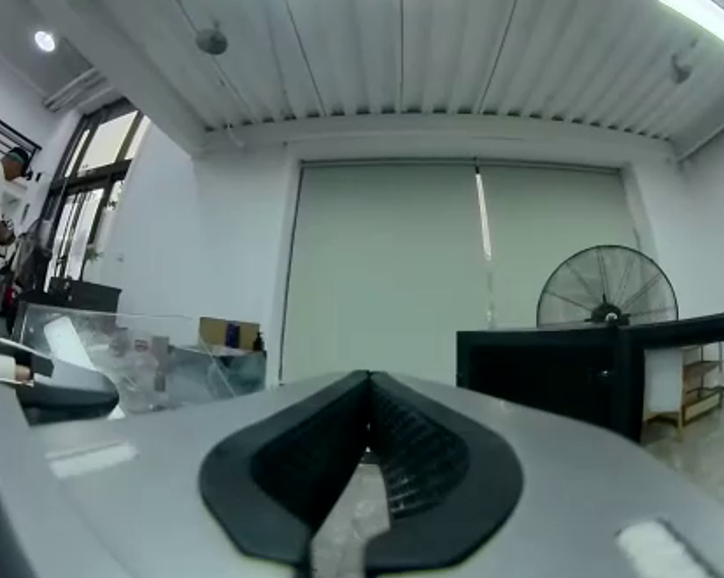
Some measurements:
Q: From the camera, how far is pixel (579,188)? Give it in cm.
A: Around 207.4 cm.
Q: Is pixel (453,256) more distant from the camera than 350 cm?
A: No.
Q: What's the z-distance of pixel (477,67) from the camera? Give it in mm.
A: Around 1474 mm.
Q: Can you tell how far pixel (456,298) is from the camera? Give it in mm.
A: Around 2127 mm.
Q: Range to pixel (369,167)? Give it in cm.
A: Around 237.2 cm.
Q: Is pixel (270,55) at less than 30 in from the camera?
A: No.
